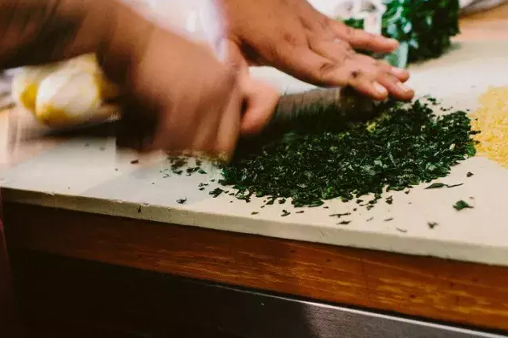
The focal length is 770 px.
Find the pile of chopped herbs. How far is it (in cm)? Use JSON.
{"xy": [351, 156], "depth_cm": 49.8}
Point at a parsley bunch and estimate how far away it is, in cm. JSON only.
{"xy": [417, 14], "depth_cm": 70.6}
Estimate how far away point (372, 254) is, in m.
0.43
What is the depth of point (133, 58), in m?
0.43
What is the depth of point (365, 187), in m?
0.46
